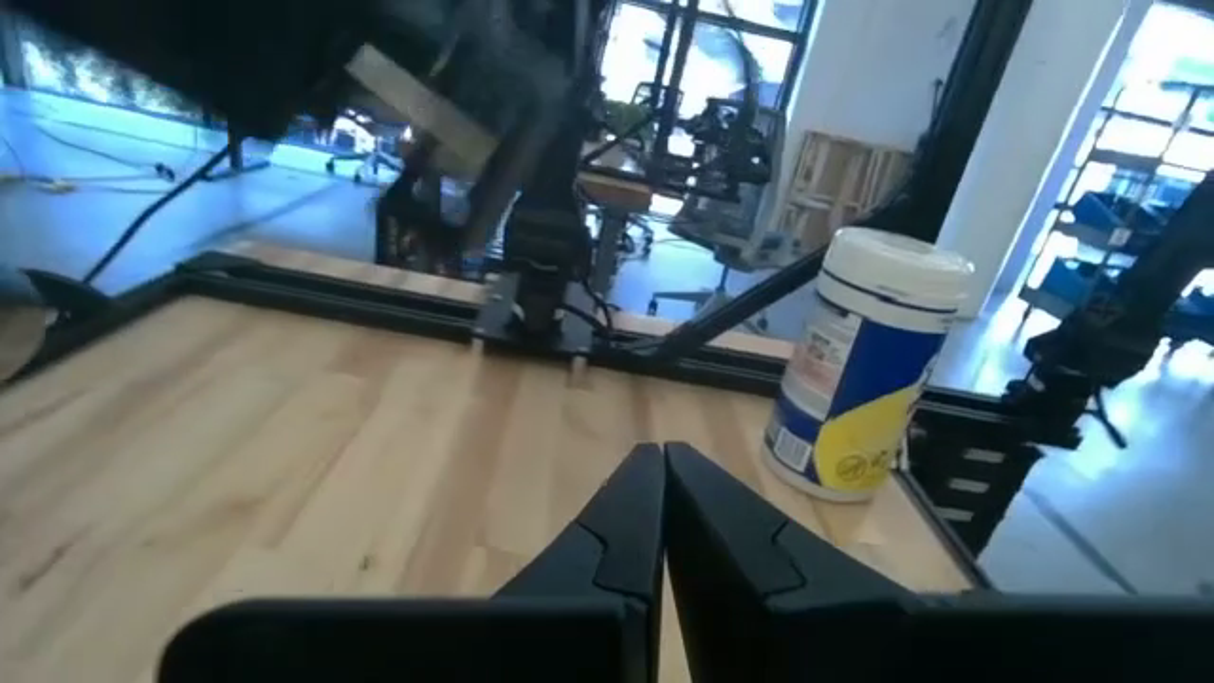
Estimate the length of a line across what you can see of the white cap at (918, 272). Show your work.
Physical span ≈ 10.2 cm
Edge pixels: (831, 245), (967, 288)
Span in pixels = √((967 - 831)² + (288 - 245)²) = 143 px
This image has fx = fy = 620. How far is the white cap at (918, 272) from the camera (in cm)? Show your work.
Distance from the camera = focal length · physical span / span in pixels = 620 · 10.2 / 143 = 44.2 cm
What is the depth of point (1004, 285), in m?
4.312
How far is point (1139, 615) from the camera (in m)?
0.035
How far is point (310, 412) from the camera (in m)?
0.489
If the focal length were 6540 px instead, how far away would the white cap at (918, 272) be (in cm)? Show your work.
Distance from the camera = focal length · physical span / span in pixels = 6540 · 10.2 / 143 = 466.5 cm
